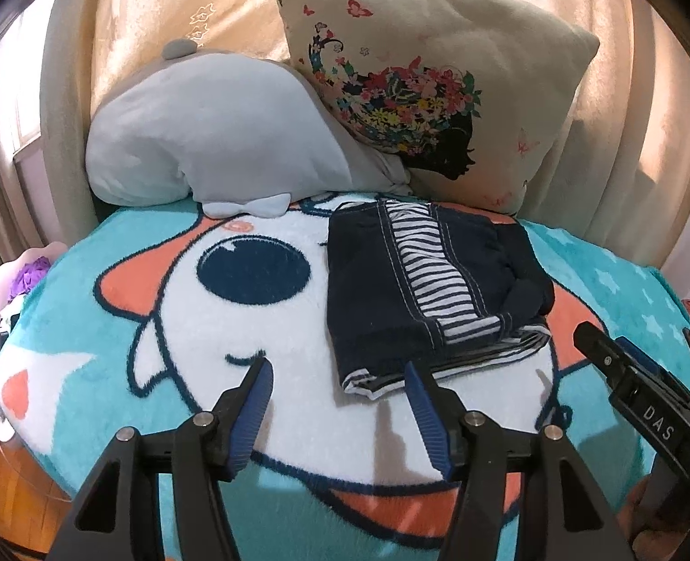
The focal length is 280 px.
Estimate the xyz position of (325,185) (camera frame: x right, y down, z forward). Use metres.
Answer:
(-0.023, -0.111, 0.315)

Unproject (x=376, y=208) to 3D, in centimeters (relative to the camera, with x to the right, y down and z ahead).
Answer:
(2.6, -5.9, 22.3)

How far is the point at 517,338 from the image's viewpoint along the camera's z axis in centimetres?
16.8

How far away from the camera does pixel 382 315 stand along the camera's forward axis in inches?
6.29

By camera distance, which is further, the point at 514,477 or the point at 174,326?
the point at 174,326

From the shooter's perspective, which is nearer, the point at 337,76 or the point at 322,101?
the point at 337,76

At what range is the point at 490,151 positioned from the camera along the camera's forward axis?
0.268 metres

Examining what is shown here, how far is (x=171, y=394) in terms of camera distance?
13.7cm

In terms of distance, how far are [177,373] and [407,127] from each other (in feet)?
1.013

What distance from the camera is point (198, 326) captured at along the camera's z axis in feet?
0.578

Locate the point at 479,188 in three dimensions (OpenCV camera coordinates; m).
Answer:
(0.174, -0.121, 0.323)

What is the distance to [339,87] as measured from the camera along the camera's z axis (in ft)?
0.841

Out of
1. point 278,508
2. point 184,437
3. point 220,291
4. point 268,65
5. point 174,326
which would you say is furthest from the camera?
point 268,65

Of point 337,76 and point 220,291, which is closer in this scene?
point 220,291

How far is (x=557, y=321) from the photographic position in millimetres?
212

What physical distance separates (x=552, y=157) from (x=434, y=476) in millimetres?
424

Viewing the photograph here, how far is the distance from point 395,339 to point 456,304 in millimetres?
49

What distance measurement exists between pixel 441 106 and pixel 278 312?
0.254 metres

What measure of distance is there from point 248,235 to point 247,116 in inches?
4.92

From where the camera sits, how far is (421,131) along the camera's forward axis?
268mm

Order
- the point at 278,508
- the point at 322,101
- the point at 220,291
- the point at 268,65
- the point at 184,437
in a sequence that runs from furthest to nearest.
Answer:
1. the point at 322,101
2. the point at 268,65
3. the point at 220,291
4. the point at 278,508
5. the point at 184,437

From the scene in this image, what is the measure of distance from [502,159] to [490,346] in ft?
0.778

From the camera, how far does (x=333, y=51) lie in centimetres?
22.1
